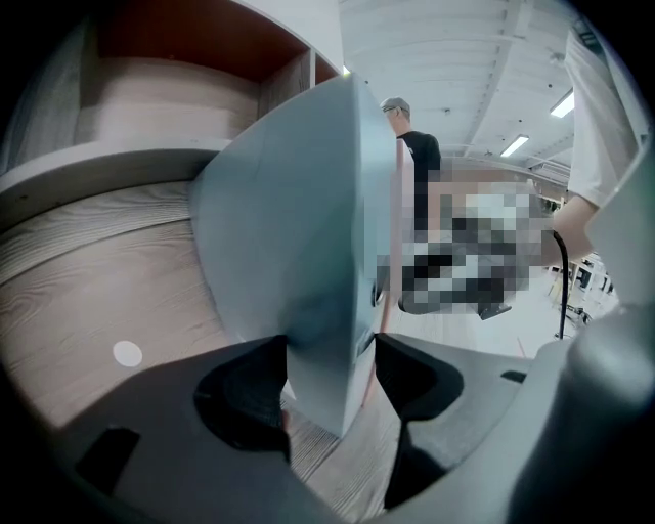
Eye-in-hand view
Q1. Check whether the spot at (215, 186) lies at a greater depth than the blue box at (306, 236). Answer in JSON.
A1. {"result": true}

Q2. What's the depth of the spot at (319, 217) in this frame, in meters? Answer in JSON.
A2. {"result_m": 0.065}

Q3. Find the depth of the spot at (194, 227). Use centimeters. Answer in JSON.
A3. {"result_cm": 17.1}

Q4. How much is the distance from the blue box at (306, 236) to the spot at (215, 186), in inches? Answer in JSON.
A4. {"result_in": 4.0}

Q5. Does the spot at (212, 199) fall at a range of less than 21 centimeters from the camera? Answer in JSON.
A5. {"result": true}

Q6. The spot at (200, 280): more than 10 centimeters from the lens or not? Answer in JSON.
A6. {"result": true}

